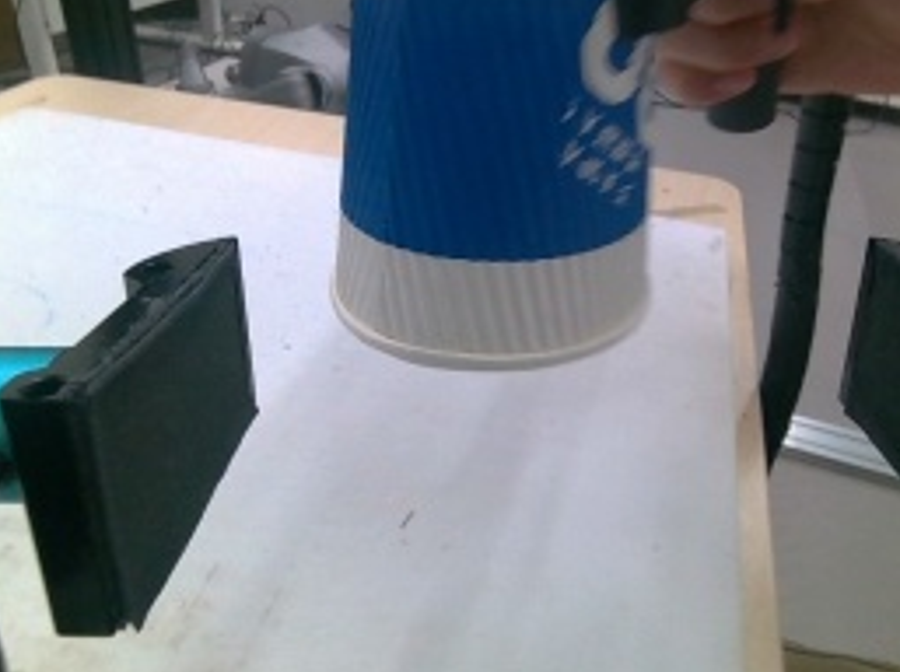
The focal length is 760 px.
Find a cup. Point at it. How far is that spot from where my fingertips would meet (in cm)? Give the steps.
Where the fingertips would meet: at (545, 323), depth ≈ 11.4 cm
Cup: at (499, 159), depth ≈ 13.9 cm
Forward = object depth - fingertip depth = 13.9 - 11.4 = 2.5 cm
Right of the fingertips ≈ -0.6 cm
Down from the fingertips ≈ -2.8 cm
Total distance = √(forward² + right² + down²) = √(2.5² + (-0.6)² + (-2.8)²) = 3.8 cm
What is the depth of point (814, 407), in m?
1.31
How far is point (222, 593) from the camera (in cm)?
23.6
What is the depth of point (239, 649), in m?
0.22
